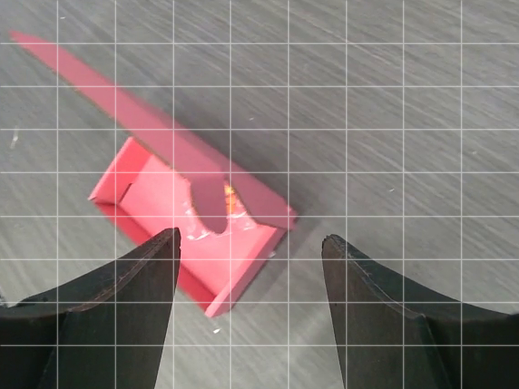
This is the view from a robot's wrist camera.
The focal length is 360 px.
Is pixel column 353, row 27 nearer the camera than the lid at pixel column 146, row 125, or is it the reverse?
the lid at pixel column 146, row 125
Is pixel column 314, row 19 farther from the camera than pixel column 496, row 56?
yes
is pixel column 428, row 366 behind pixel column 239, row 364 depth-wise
no
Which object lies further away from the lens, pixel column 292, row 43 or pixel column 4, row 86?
pixel column 4, row 86
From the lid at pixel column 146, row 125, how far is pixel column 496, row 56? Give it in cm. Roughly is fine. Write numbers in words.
twenty centimetres
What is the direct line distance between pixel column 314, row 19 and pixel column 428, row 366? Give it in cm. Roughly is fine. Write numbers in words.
twenty-four centimetres
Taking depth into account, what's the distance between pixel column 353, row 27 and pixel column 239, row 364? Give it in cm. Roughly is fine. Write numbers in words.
twenty-three centimetres
